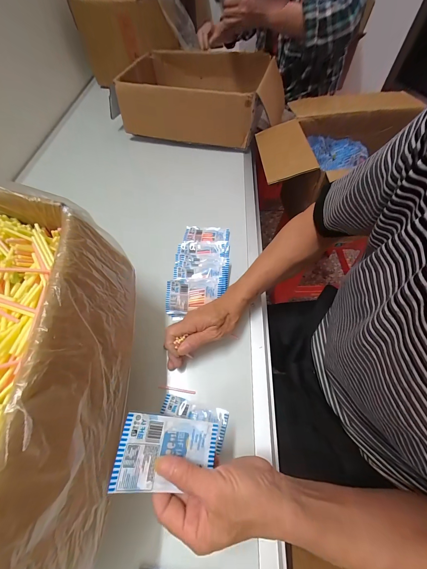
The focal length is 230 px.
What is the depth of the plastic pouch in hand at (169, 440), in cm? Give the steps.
Edge pixels: (116, 453), (215, 453)
Real span: about 10.5 cm
Span in the image = 215 - 116 = 99 px
Distance from the camera = focal length * real span / span in the image = 230 * 10.5 / 99 = 24.4 cm
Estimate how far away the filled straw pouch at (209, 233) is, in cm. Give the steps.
Edge pixels: (184, 234), (229, 235)
Real span: about 10.9 cm
Span in the image = sqrt((229 - 184)^2 + (235 - 234)^2) = 45 px
Distance from the camera = focal length * real span / span in the image = 230 * 10.9 / 45 = 55.7 cm
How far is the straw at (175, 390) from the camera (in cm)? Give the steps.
Edge pixels: (158, 387), (195, 392)
Real span: about 6.2 cm
Span in the image = sqrt((195 - 158)^2 + (392 - 387)^2) = 37 px
Distance from the camera = focal length * real span / span in the image = 230 * 6.2 / 37 = 38.5 cm
